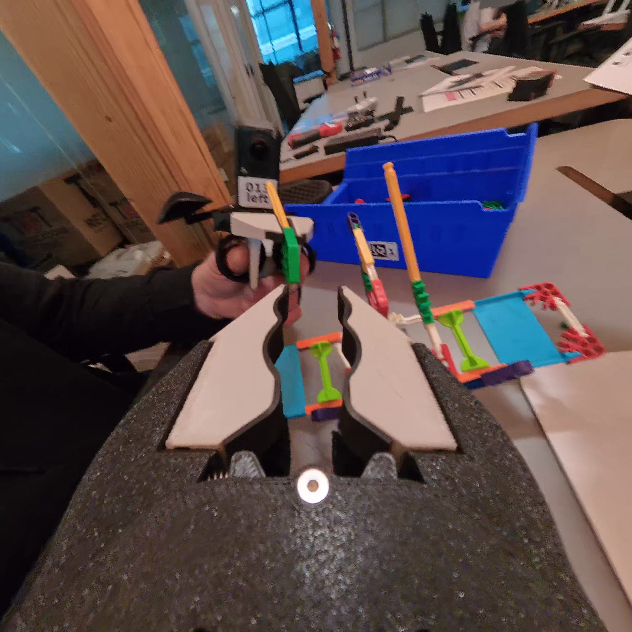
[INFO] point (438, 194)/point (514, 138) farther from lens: point (438, 194)
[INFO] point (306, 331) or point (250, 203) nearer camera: point (250, 203)
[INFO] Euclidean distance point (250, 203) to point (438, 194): 34 cm
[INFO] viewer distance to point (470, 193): 43 cm
